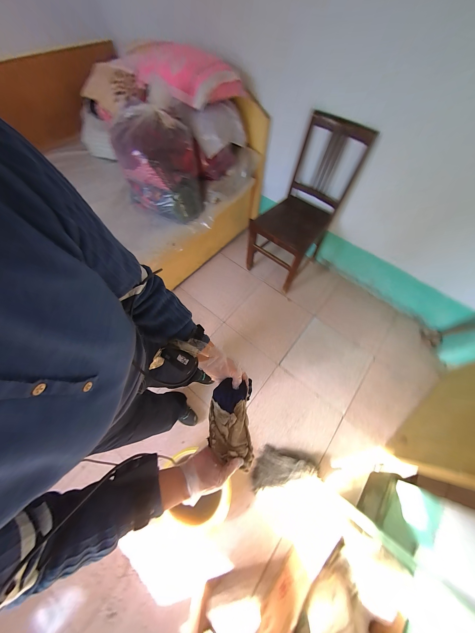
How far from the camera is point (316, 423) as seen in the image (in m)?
1.186

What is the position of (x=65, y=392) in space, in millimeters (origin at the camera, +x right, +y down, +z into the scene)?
(-188, 83, 217)

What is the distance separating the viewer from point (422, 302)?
1.383 metres

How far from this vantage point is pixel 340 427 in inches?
46.36

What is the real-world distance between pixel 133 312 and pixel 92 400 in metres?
0.159

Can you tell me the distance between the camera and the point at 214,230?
1.469 metres

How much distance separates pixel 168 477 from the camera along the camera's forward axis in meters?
0.375

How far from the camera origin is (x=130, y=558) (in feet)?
2.975

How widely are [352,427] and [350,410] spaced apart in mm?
91

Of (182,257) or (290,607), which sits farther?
(182,257)

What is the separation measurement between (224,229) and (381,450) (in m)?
1.779

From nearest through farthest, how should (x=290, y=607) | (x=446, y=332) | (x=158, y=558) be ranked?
(x=290, y=607) → (x=158, y=558) → (x=446, y=332)

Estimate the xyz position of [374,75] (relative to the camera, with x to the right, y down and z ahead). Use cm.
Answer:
(46.7, -82.4, 68.1)

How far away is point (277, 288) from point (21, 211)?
1524mm

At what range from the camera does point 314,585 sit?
29.33 inches

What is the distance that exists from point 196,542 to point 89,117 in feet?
8.841

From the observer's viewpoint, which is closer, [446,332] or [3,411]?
[3,411]

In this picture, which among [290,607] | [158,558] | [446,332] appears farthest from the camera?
[446,332]

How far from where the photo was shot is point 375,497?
3.372 feet

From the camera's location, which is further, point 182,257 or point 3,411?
point 182,257

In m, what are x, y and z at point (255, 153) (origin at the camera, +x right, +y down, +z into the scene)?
(0.122, -1.099, 1.344)

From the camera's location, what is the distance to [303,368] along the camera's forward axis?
1.324 metres

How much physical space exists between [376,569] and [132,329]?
129.8cm
